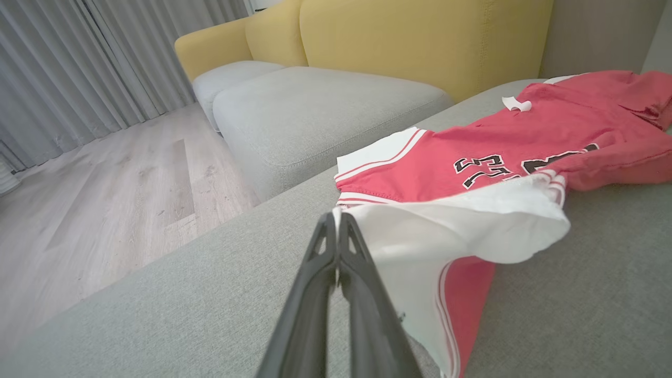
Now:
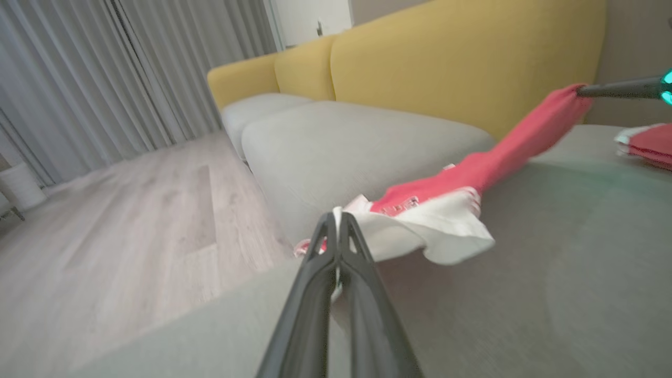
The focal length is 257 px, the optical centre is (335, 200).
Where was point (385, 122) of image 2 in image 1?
[348, 83]
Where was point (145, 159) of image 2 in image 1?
[118, 137]
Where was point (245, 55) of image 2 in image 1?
[215, 21]
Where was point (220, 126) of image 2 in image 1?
[193, 98]
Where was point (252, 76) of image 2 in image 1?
[222, 43]
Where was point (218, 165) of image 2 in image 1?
[194, 138]
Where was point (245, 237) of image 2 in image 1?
[222, 205]
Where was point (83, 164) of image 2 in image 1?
[54, 146]
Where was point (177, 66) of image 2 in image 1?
[141, 35]
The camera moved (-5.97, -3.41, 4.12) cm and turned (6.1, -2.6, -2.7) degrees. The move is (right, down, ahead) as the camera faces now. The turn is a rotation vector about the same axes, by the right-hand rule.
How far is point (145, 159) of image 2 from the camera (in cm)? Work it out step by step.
Same point in image 1: (118, 137)
Lens distortion: too large to triangulate
Depth by eye ≈ 268.0 cm
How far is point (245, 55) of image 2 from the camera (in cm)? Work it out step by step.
Same point in image 1: (215, 21)
Lens distortion: small
Without the rotation = (215, 21) rotated by (-6.1, 2.6, 2.7) degrees = (243, 57)
Parallax in x = 243 − 245 = -2 px, too small to triangulate
Depth by eye ≈ 302.2 cm
